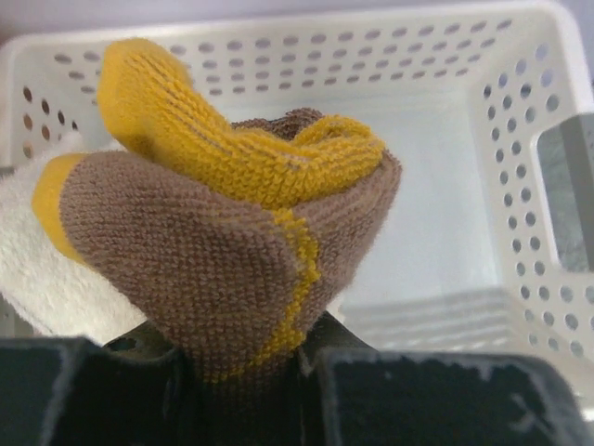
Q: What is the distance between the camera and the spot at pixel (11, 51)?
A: About 7.3 inches from the camera.
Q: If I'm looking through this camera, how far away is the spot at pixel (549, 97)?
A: The depth is 8.7 inches.
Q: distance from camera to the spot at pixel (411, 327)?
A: Around 10.4 inches.
